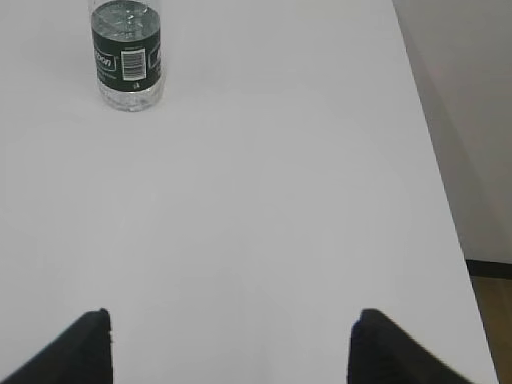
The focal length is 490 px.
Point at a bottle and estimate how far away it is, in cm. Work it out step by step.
Position in the image: (124, 24)
Opposite edges: (94, 56), (160, 53)
Apparent size = √((160 - 94)² + (56 - 53)²) = 66 px
Real size ≈ 5.7 cm
Distance = focal length · real size / apparent size = 490 · 5.7 / 66 = 42.3 cm
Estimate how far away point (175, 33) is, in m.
0.560
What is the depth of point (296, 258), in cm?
40.3
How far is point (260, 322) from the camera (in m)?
0.366
